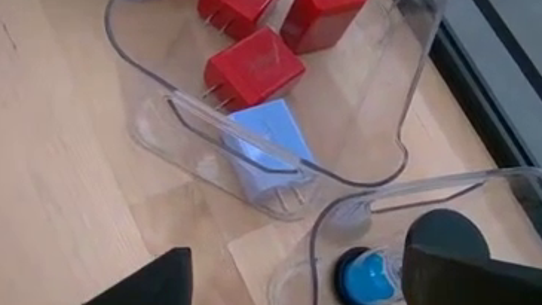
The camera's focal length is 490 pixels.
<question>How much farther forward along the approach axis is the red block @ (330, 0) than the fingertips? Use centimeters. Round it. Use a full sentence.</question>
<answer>Along the gripper's pointing direction, the red block @ (330, 0) lies ahead of the fingertips by 27 cm.</answer>
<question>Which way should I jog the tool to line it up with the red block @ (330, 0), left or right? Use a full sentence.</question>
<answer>For alignment with the red block @ (330, 0), the direction of travel is right.</answer>
